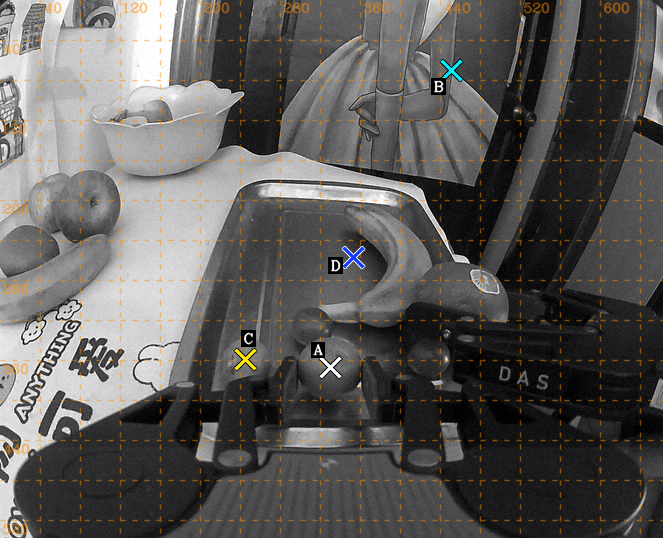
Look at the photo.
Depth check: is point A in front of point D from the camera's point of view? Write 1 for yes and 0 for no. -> 1
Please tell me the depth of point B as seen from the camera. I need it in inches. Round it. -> Approximately 28 inches.
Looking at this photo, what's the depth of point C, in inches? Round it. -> Approximately 6 inches.
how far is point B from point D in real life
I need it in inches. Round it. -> Approximately 29 inches.
